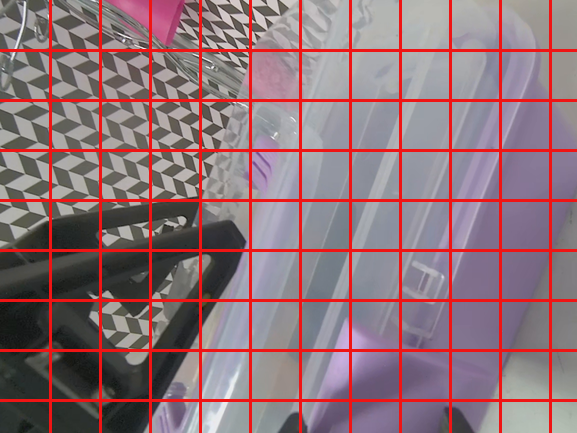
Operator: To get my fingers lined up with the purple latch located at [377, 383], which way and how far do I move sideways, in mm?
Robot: 6 mm to the right.
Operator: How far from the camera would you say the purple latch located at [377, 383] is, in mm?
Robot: 87 mm.
